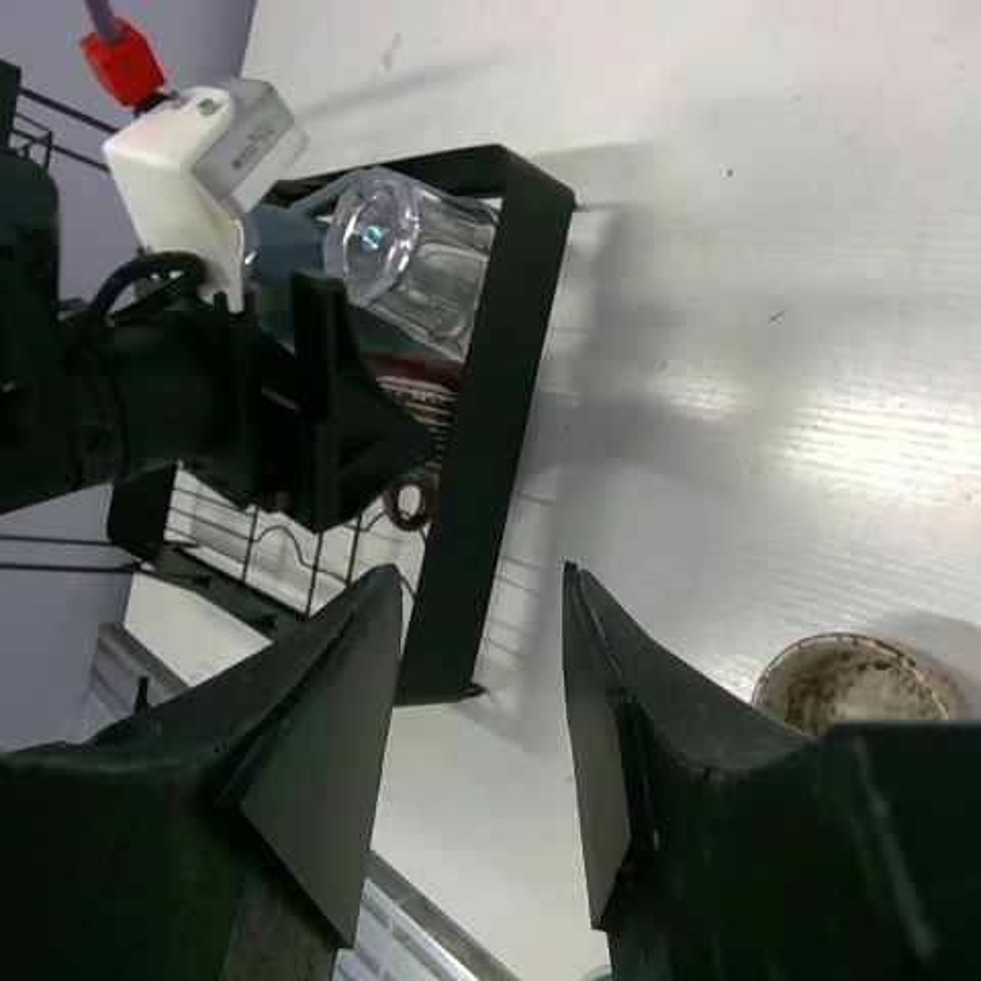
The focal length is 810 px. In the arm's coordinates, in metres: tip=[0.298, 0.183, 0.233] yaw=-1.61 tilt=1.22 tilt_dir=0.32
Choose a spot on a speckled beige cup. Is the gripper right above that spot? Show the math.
Speckled beige cup: at (828, 679)
Spot straight below the gripper: (898, 617)
Gap right in the image: about -0.026 m
Gap up in the image: about -0.024 m
Image right, in the arm's axes = (cos(yaw), sin(yaw)) = (cos(-1.61), sin(-1.61)) = (-0.039, -0.999)
Image up, in the arm's axes = (-sin(yaw), cos(yaw)) = (0.999, -0.039)
Move = gap right * image right + gap up * image up = -0.026 * (-0.039, -0.999) + (-0.024) * (0.999, -0.039) = (-0.023, 0.027) m
New position = tip + move = (0.298, 0.183) + (-0.023, 0.027) = (0.275, 0.210) m
Distance to move = sqrt((-0.023)^2 + 0.027^2) = 0.035 m
Lined up (within 0.02 m)? 0.035 >= 0.02, so no
